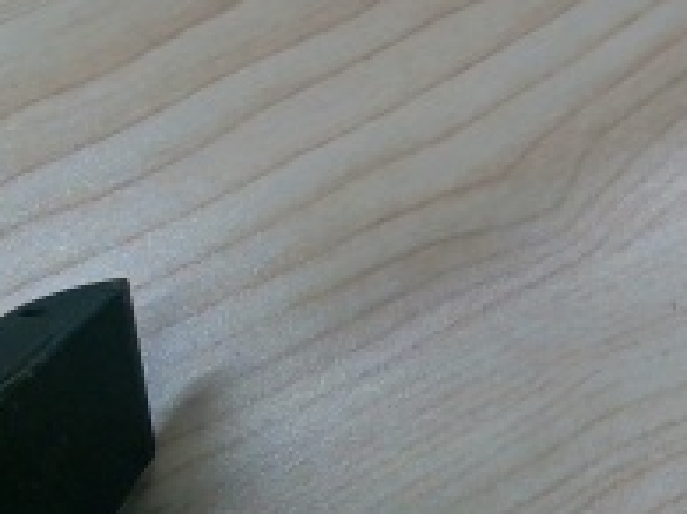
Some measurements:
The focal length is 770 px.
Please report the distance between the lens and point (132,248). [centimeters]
14.7
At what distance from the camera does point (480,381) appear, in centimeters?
12.8
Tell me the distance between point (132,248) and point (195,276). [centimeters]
1.4
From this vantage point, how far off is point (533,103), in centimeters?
15.4
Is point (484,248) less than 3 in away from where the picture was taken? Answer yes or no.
no
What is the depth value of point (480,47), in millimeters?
162
